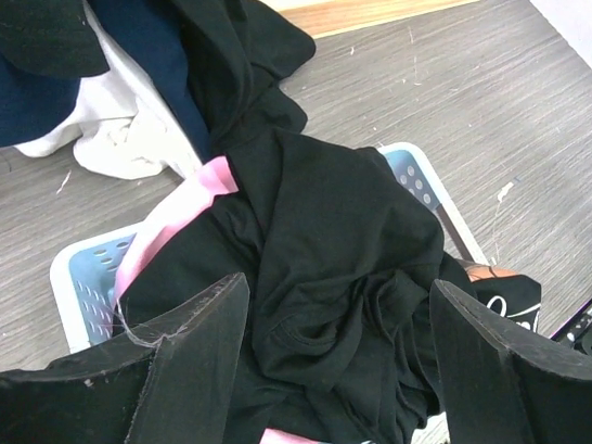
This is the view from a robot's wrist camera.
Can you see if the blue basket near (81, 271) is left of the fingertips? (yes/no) Yes
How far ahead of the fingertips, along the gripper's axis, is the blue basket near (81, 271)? 81mm
